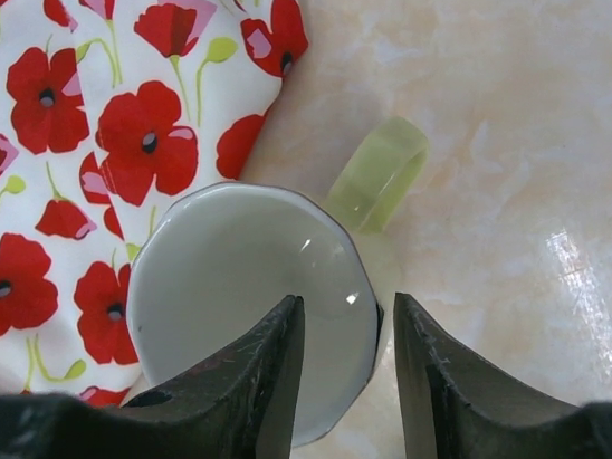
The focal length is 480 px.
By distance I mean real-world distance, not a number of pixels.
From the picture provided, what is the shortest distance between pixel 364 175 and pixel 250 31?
117 millimetres

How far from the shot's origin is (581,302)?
22.0 centimetres

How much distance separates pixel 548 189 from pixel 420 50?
94mm

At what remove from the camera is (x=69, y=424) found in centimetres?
3.5

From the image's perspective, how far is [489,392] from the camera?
0.073 meters

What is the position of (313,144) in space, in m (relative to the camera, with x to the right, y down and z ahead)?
(0.004, -0.045, 0.259)

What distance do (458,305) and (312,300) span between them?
11.5cm

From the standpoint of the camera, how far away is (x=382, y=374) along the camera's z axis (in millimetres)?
251

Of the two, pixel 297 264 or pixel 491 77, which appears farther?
pixel 491 77

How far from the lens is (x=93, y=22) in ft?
0.852

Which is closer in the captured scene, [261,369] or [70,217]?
[261,369]

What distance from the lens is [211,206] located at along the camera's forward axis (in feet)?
0.512

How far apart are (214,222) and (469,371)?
0.326 ft

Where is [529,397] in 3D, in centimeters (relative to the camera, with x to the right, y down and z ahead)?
(3.5, 2.7, 7.2)

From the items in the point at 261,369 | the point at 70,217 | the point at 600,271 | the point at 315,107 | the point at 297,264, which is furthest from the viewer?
the point at 70,217

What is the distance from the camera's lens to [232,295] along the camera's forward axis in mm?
169

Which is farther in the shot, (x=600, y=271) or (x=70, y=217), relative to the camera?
(x=70, y=217)

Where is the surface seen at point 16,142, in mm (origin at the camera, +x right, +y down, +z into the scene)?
(-160, -48, 288)

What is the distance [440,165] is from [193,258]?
0.443ft

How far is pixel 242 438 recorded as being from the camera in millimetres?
70

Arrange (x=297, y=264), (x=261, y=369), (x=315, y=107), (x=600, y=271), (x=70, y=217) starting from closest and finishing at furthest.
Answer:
(x=261, y=369), (x=297, y=264), (x=600, y=271), (x=315, y=107), (x=70, y=217)

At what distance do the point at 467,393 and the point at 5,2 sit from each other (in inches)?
12.75

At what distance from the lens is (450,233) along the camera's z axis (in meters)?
0.238
